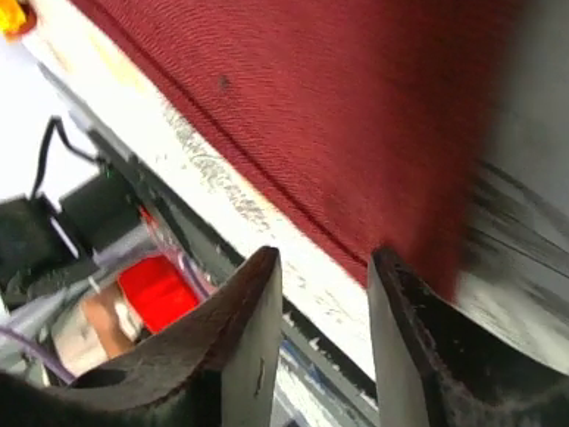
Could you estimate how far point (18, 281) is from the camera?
541 mm

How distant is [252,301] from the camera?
0.105 m

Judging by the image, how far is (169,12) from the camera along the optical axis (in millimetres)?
177

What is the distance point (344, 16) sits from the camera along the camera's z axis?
10.3 centimetres

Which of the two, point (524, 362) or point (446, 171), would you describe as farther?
point (446, 171)

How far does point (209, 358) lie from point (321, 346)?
257 millimetres

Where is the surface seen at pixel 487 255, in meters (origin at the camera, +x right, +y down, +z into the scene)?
(0.037, 0.008, 0.114)

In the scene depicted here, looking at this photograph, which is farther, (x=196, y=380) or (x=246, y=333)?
(x=246, y=333)

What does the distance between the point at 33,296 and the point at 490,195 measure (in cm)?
52.4

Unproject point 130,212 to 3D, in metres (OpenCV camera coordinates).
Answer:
(-0.138, -0.001, 0.586)

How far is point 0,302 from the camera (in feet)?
1.786

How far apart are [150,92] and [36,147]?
63.6 cm

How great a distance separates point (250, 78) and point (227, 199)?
0.463 ft

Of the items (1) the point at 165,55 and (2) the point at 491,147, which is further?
(1) the point at 165,55

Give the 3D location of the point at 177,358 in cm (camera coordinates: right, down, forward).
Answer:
(-1.3, 1.8, 8.2)

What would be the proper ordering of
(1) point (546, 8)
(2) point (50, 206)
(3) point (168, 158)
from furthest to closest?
1. (2) point (50, 206)
2. (3) point (168, 158)
3. (1) point (546, 8)

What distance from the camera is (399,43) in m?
0.095

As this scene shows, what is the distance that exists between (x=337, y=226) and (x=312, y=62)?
6.1 cm

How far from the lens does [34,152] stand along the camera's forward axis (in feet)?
2.824

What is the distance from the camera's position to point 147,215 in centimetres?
60.5

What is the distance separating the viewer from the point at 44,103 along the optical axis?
33.04 inches

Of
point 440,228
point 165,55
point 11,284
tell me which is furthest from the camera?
point 11,284

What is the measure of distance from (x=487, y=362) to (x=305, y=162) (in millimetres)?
94
